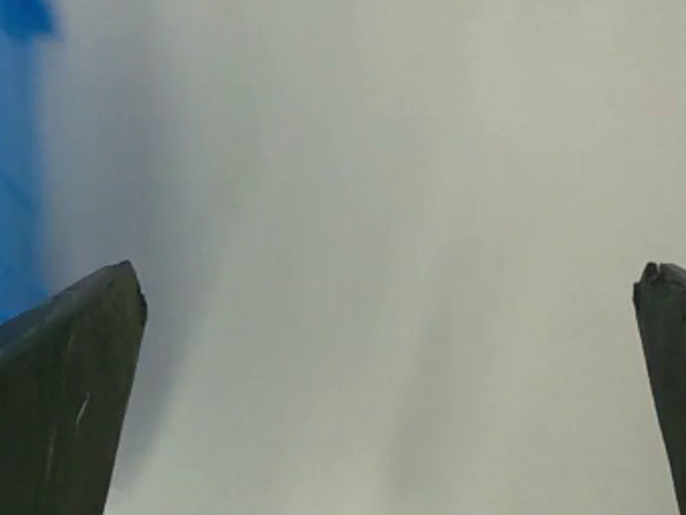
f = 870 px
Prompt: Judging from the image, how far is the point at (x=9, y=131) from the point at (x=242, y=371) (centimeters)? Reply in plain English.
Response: The point at (x=9, y=131) and the point at (x=242, y=371) sit about 12.9 cm from each other.

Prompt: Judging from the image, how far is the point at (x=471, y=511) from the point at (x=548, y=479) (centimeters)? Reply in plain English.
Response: The point at (x=471, y=511) and the point at (x=548, y=479) sit about 3.5 cm from each other.

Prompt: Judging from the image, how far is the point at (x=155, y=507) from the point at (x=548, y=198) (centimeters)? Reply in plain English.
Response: The point at (x=155, y=507) and the point at (x=548, y=198) sit about 20.9 cm from each other.

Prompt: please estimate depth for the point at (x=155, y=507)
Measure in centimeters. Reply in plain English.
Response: From the lens, the point at (x=155, y=507) is about 34.8 cm away.

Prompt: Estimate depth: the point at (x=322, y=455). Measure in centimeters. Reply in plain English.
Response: By my estimate, the point at (x=322, y=455) is 35.7 cm from the camera.

